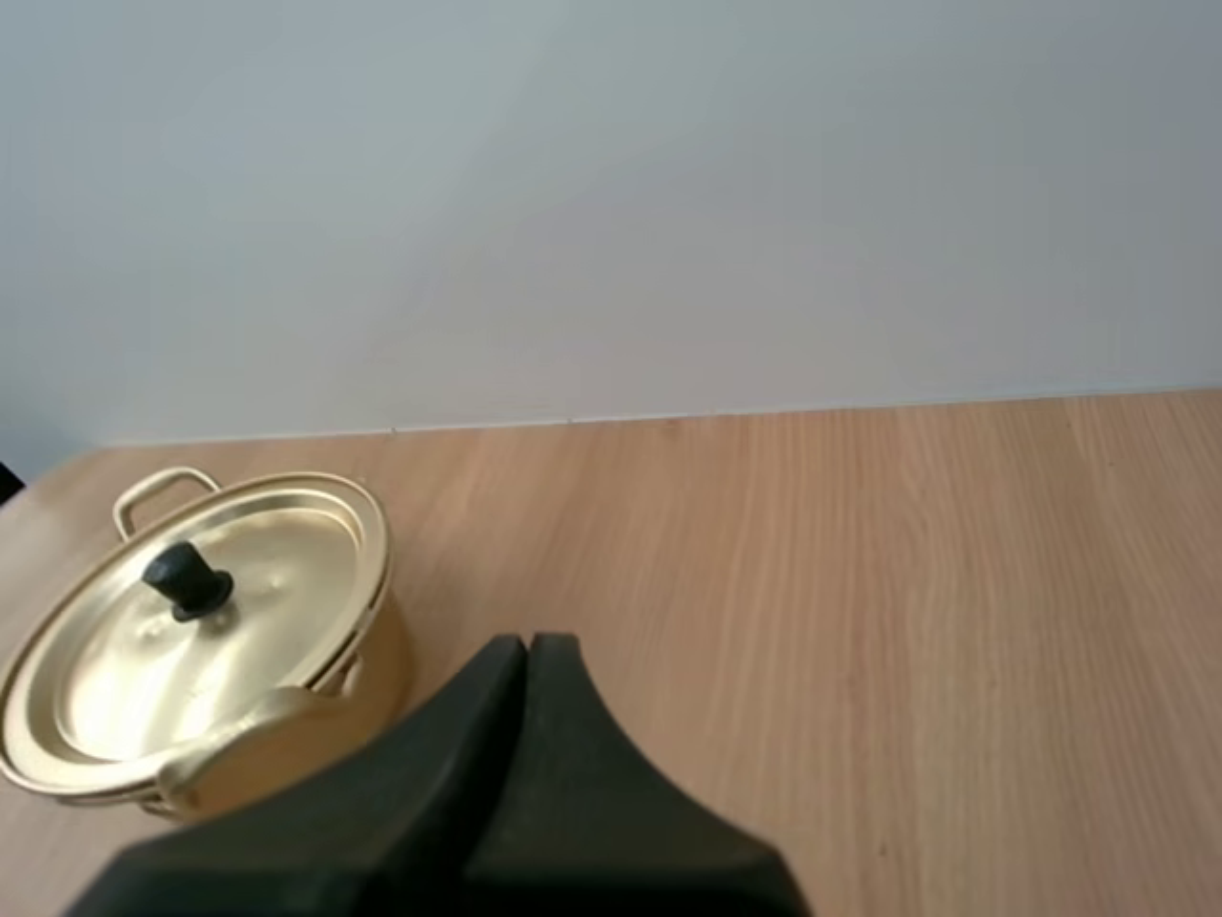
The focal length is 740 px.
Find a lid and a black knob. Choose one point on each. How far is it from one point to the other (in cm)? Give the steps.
Lid: pixel (243, 597), depth ≈ 31.2 cm
Black knob: pixel (180, 574), depth ≈ 29.8 cm
Gap across the image ≈ 2.2 cm
Depth gap = 31.2 - 29.8 = 1.4 cm
Straight-line distance = √(gap across the image² + depth gap²) = √(2.2² + 1.4²) = 2.6 cm
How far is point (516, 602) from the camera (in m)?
0.377
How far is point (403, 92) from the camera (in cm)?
37.0
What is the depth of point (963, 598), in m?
0.313
